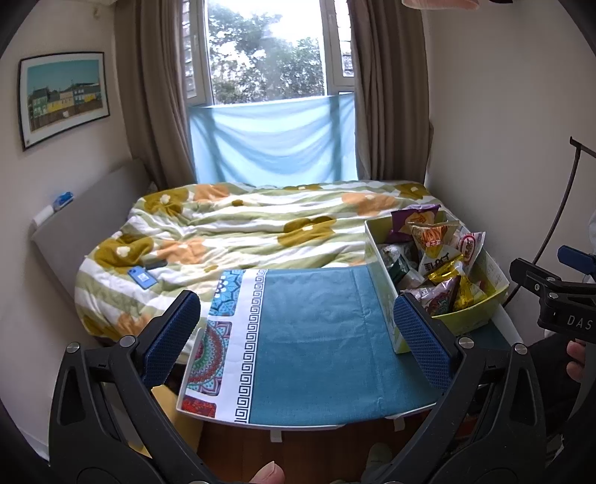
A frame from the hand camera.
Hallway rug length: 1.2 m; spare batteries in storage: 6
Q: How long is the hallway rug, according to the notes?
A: 1.2 m
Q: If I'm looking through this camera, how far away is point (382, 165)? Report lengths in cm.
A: Approximately 150.8cm.
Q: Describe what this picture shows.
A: A bedroom with a flower-patterned bed by a window, a cloth-covered table in front of it with a box of packaged snacks, and black gripper jaws in the foreground.
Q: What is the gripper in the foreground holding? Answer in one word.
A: Nothing
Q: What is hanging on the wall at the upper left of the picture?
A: It is a framed picture of a row of buildings.
